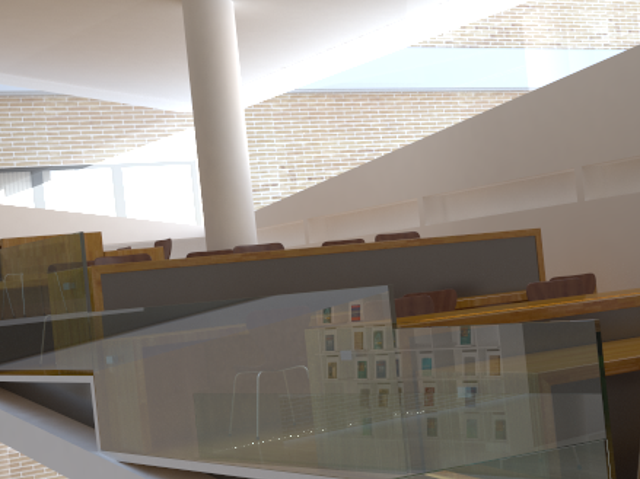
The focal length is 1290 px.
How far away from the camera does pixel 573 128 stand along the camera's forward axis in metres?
9.60

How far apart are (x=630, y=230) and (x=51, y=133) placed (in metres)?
7.77

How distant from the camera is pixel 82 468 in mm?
7397

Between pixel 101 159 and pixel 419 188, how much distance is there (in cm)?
489

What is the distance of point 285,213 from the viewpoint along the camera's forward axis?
13828mm

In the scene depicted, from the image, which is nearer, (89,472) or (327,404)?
(327,404)

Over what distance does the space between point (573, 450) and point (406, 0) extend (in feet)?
24.4

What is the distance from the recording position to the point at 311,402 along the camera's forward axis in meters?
5.43

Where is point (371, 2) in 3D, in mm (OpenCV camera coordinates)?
(436, -2009, 10965)

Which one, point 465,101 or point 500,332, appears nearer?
point 500,332

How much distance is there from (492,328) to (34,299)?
165 inches

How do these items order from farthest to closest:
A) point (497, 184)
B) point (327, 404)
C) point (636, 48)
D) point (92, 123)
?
point (92, 123)
point (497, 184)
point (636, 48)
point (327, 404)

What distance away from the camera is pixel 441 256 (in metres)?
8.44

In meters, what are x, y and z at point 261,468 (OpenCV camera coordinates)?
(-0.26, 1.02, 5.81)

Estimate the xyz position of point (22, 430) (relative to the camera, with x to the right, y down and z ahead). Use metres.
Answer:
(-1.82, 1.18, 8.13)

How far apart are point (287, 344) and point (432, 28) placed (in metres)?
6.35

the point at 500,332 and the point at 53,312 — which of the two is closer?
the point at 500,332

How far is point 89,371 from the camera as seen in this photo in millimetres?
7475

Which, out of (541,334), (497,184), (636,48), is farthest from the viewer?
(497,184)

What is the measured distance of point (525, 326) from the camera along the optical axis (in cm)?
427

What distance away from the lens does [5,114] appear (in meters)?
14.6

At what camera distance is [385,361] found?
4959 millimetres

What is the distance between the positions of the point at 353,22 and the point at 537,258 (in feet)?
12.3
